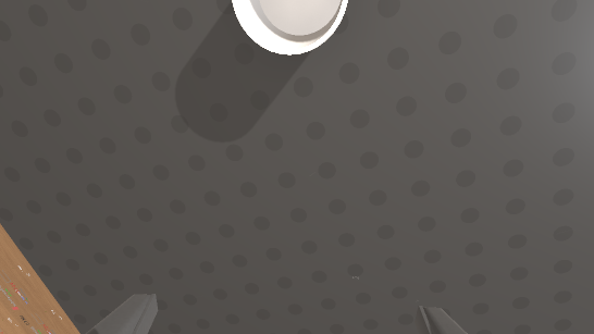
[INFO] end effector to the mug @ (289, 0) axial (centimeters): 27
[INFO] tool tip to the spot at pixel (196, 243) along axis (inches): 11
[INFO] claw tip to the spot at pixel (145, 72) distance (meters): 0.31
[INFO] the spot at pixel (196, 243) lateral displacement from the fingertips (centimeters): left by 10
